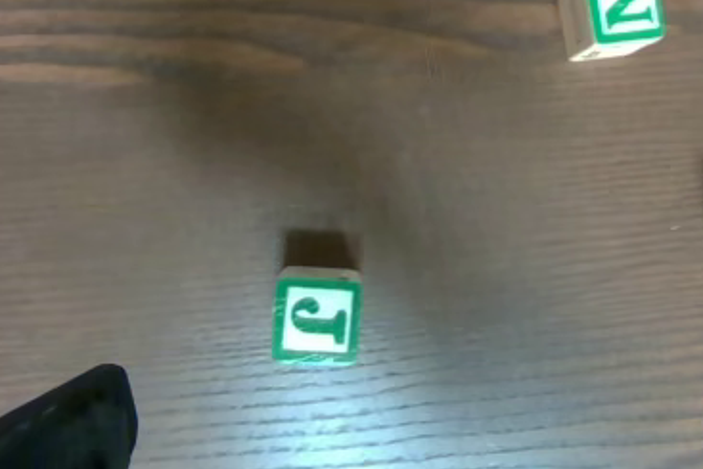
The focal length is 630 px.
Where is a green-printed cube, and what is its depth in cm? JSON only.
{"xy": [317, 326], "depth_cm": 21.6}
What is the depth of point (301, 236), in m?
0.246
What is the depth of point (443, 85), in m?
0.254
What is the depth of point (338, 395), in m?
0.247
